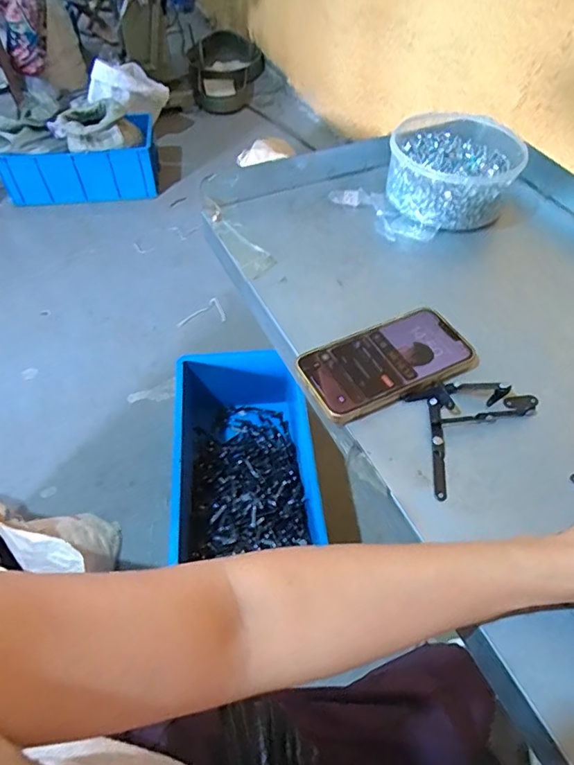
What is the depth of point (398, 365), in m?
0.437
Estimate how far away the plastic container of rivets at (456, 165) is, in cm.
62.0
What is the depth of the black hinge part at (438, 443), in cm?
39.2
